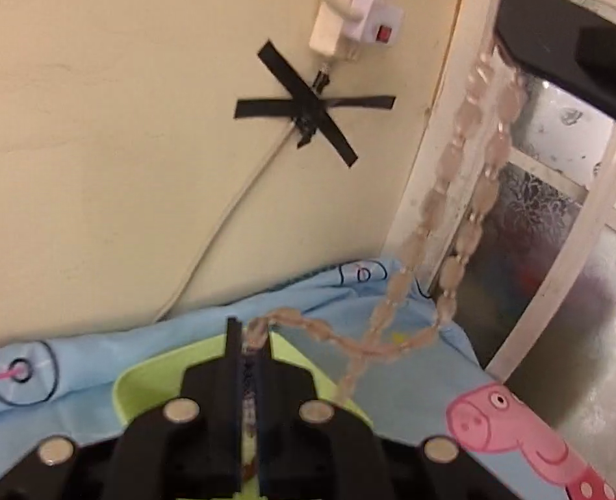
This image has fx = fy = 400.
What's the distance from my viewpoint to point (169, 115)? A rough figure will do. Spell it out.

Two hundred eighty-two millimetres

How much distance separates the camera from the green tray near (140, 387)? A rough figure will do. Spell it out.

Three hundred five millimetres

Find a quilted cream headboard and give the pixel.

Not in frame

Depth of point (10, 43) from the viewer? A rough figure will do. Spell it out.

One hundred seventy millimetres

